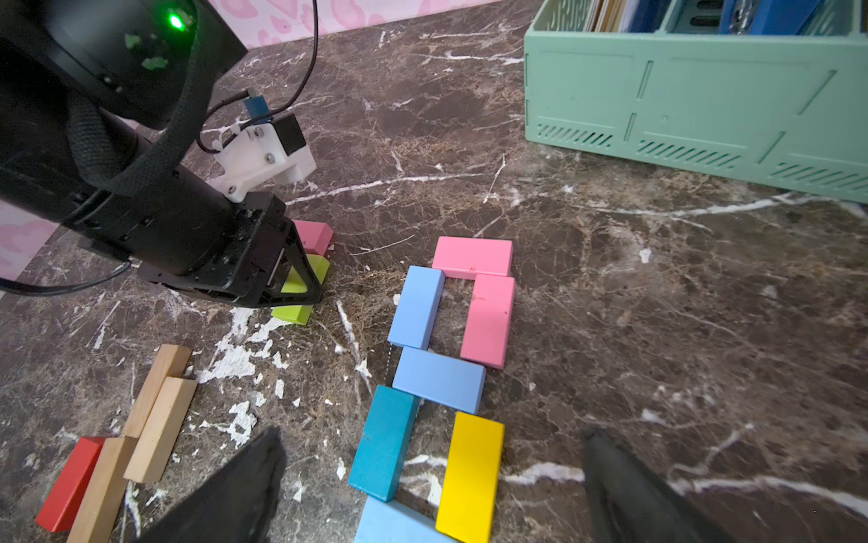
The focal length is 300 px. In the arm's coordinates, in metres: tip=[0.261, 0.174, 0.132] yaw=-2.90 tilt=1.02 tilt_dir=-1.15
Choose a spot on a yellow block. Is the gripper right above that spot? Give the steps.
Yellow block: at (465, 513)
Spot straight below the gripper: (482, 454)
Offset right in the image ≈ -0.012 m
Offset up in the image ≈ -0.027 m
Image right, in the arm's axes = (cos(yaw), sin(yaw)) = (cos(-2.90), sin(-2.90)) = (-0.971, -0.239)
Image up, in the arm's axes = (-sin(yaw), cos(yaw)) = (0.239, -0.971)
Move = offset right × image right + offset up × image up = -0.012 × (-0.971, -0.239) + (-0.027) × (0.239, -0.971) = (0.005, 0.029) m
Goal = tip + move = (0.261, 0.174) + (0.005, 0.029) = (0.266, 0.203) m
Distance to move = √(0.005² + 0.029²) = 0.029 m
Lined up (within 0.02 m)? 0.029 ≥ 0.02, so no
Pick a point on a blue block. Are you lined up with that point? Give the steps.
Blue block: at (381, 453)
Spot straight below the gripper: (482, 454)
Offset right in the image ≈ -0.066 m
Offset up in the image ≈ 0.001 m
Image right, in the arm's axes = (cos(yaw), sin(yaw)) = (cos(-2.90), sin(-2.90)) = (-0.971, -0.239)
Image up, in the arm's axes = (-sin(yaw), cos(yaw)) = (0.239, -0.971)
Move = offset right × image right + offset up × image up = -0.066 × (-0.971, -0.239) + 0.001 × (0.239, -0.971) = (0.064, 0.015) m
Goal = tip + move = (0.261, 0.174) + (0.064, 0.015) = (0.325, 0.189) m
Distance to move = √(0.064² + 0.015²) = 0.066 m
Lined up (within 0.02 m)? 0.066 ≥ 0.02, so no
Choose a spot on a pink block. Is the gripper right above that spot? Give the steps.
Pink block: at (486, 331)
Spot straight below the gripper: (482, 454)
Offset right in the image ≈ 0.009 m
Offset up in the image ≈ 0.071 m
Image right, in the arm's axes = (cos(yaw), sin(yaw)) = (cos(-2.90), sin(-2.90)) = (-0.971, -0.239)
Image up, in the arm's axes = (-sin(yaw), cos(yaw)) = (0.239, -0.971)
Move = offset right × image right + offset up × image up = 0.009 × (-0.971, -0.239) + 0.071 × (0.239, -0.971) = (0.008, -0.071) m
Goal = tip + move = (0.261, 0.174) + (0.008, -0.071) = (0.269, 0.103) m
Distance to move = √(0.008² + (-0.071)²) = 0.071 m
Lined up (within 0.02 m)? 0.071 ≥ 0.02, so no
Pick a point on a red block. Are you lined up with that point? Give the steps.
Red block: at (79, 473)
Spot straight below the gripper: (482, 454)
Offset right in the image ≈ -0.346 m
Offset up in the image ≈ -0.014 m
Image right, in the arm's axes = (cos(yaw), sin(yaw)) = (cos(-2.90), sin(-2.90)) = (-0.971, -0.239)
Image up, in the arm's axes = (-sin(yaw), cos(yaw)) = (0.239, -0.971)
Move = offset right × image right + offset up × image up = -0.346 × (-0.971, -0.239) + (-0.014) × (0.239, -0.971) = (0.333, 0.096) m
Goal = tip + move = (0.261, 0.174) + (0.333, 0.096) = (0.594, 0.270) m
Distance to move = √(0.333² + 0.096²) = 0.347 m
Lined up (within 0.02 m)? 0.347 ≥ 0.02, so no
